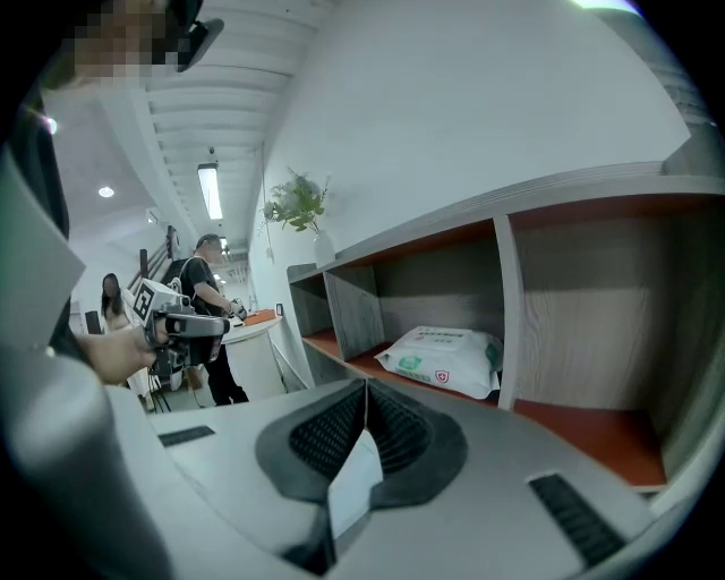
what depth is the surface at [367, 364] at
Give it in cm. 33.8 cm
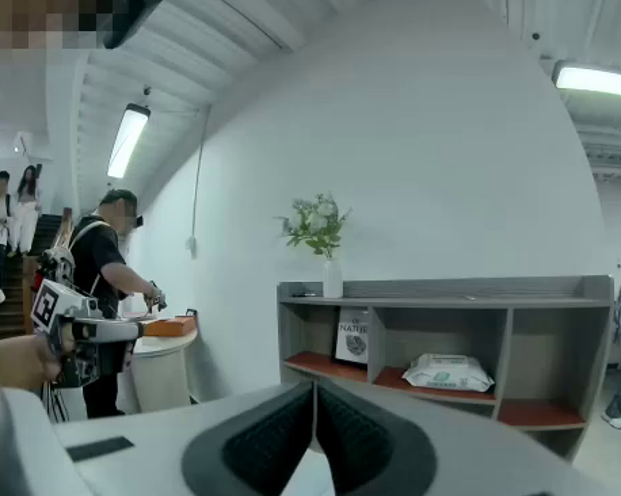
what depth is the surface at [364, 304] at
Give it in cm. 48.5 cm
